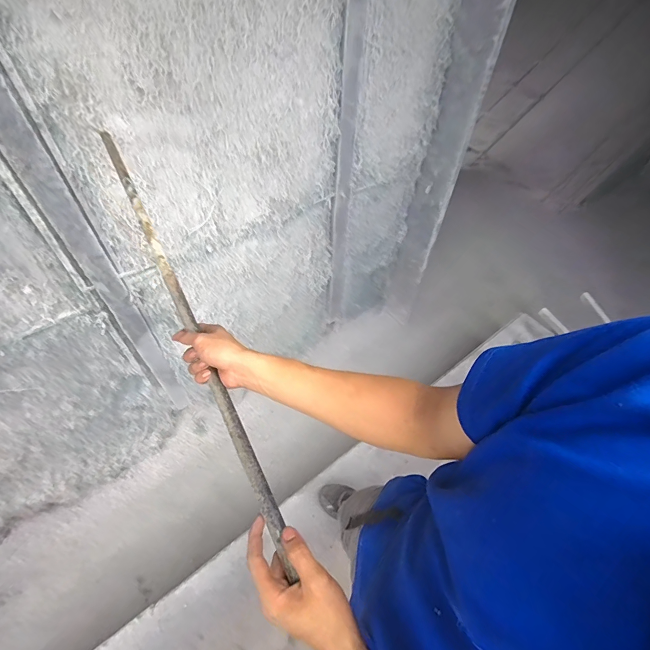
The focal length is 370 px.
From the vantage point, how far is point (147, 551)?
1895 mm

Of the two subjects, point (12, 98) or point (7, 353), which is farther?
point (7, 353)

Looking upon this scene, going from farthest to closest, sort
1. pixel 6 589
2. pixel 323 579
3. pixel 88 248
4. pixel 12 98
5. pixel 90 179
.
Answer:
pixel 6 589 → pixel 88 248 → pixel 90 179 → pixel 12 98 → pixel 323 579

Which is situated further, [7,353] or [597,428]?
[7,353]

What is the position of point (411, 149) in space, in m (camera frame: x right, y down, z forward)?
(0.444, -0.898, 1.885)

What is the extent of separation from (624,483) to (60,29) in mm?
1275

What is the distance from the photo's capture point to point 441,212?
81.34 inches

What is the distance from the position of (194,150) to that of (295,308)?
1.119 metres

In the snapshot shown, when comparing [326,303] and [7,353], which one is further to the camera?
[326,303]

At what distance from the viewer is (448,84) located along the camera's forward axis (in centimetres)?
165.0

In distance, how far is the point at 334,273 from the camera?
2262 mm

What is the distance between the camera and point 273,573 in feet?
1.351

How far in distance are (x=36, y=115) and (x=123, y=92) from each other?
0.226 m

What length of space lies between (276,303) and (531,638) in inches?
75.91

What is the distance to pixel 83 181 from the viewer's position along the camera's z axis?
1.073 m

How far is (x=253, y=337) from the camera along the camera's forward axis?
6.979ft

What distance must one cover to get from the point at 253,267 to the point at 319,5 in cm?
100.8

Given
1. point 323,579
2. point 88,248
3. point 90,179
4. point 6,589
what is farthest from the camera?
point 6,589

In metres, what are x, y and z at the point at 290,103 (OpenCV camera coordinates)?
(-0.126, -0.818, 1.360)

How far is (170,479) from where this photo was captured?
6.845 feet

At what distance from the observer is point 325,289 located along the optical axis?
2.297m

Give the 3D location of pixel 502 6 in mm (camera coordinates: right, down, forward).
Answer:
(688, -1231, 1424)

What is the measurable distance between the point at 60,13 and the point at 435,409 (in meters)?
1.165
